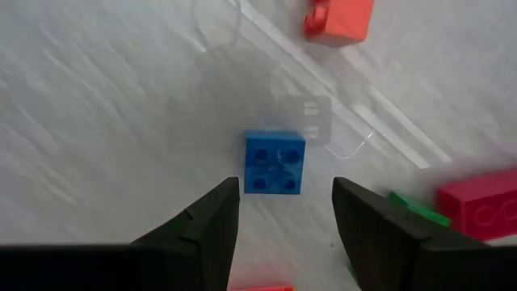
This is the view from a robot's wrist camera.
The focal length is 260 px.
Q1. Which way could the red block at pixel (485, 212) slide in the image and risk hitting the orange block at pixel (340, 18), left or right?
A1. Left.

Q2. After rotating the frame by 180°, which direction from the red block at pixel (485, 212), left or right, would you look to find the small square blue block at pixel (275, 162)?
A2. Right.

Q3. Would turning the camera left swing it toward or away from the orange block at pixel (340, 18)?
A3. Away from.

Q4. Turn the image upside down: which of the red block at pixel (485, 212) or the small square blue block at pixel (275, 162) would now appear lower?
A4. The small square blue block.

